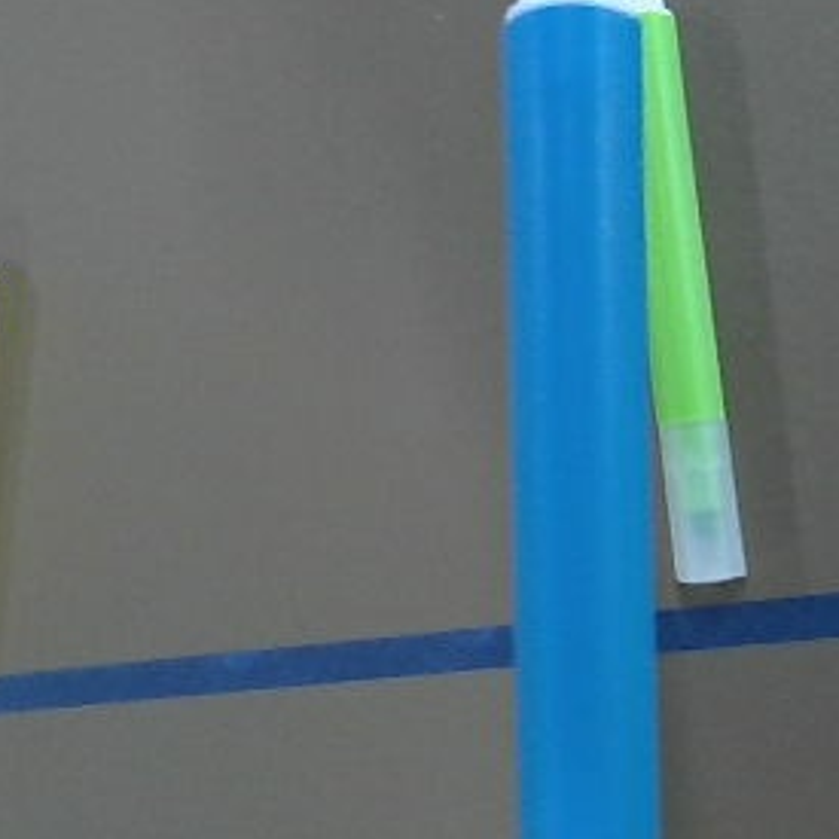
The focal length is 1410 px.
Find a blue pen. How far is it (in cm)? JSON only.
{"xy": [584, 544], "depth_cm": 14.4}
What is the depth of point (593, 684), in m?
0.143
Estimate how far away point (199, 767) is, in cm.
36.0
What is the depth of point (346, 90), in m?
0.353
